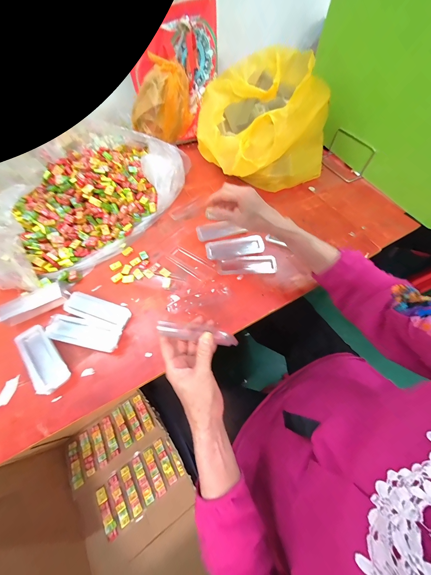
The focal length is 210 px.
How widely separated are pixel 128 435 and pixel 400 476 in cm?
74.3

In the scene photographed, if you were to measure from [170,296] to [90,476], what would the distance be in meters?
0.67

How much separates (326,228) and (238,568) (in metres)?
0.63

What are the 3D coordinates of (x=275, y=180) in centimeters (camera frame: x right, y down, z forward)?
(17.4, -31.3, 58.0)

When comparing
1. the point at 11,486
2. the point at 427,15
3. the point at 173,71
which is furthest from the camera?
the point at 173,71

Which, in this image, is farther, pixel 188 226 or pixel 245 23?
pixel 245 23

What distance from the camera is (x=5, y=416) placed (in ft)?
1.25

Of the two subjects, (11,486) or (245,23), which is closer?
(11,486)

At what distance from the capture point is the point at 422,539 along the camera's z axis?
0.499 ft

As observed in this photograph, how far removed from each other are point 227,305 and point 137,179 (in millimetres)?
470

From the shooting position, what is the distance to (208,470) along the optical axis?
0.909 ft

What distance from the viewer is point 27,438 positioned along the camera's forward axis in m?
0.36

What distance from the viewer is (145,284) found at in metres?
0.48

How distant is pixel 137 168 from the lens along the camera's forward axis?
61.3 centimetres

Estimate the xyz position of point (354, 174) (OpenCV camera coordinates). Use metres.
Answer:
(0.442, -0.364, 0.632)

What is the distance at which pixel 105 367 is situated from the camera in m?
0.41

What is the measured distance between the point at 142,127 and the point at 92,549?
1.25 m

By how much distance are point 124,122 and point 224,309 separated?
76.8 centimetres

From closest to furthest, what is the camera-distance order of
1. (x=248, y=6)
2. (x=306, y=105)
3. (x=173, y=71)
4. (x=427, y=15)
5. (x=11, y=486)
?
(x=427, y=15), (x=306, y=105), (x=11, y=486), (x=173, y=71), (x=248, y=6)

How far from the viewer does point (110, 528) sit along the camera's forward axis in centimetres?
61.3

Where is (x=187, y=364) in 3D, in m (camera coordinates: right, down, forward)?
(-0.044, 0.116, 0.324)

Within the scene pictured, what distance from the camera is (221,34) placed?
95.9 cm

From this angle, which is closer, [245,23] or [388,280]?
[388,280]
